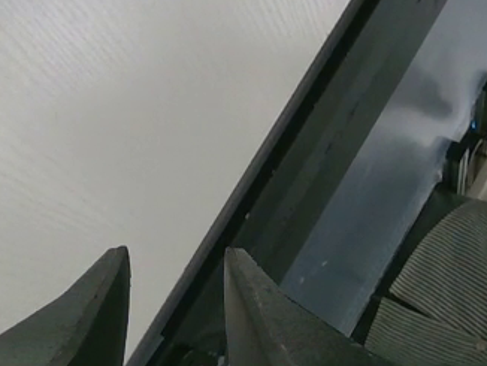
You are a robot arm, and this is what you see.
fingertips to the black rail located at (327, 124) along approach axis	250 mm
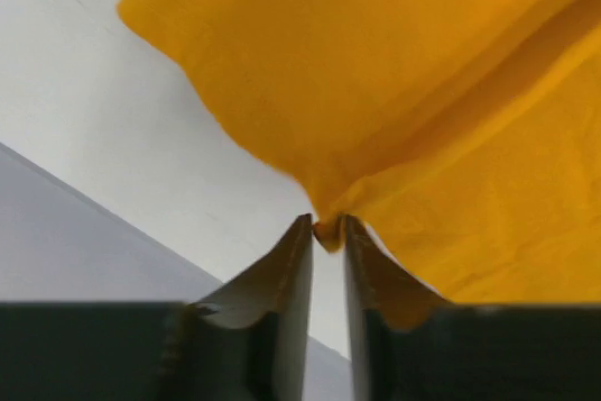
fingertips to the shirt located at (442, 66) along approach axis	40 mm
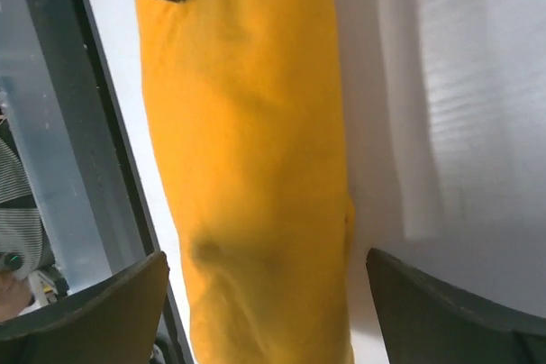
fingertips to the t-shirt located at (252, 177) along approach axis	5 mm
